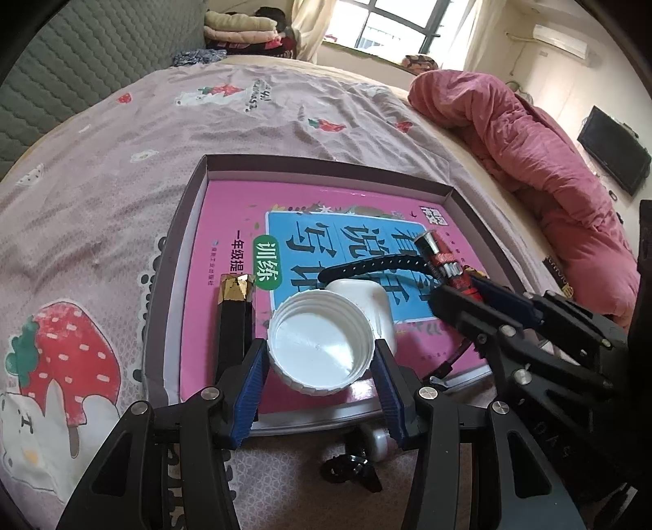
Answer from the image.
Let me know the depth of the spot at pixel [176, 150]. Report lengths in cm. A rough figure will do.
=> 24
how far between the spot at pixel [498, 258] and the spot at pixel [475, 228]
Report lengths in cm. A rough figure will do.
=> 5
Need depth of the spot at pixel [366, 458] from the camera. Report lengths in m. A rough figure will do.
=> 0.11
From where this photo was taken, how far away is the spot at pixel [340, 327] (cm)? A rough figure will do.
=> 12
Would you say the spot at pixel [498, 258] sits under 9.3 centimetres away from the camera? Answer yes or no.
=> no
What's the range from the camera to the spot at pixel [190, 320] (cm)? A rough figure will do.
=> 14
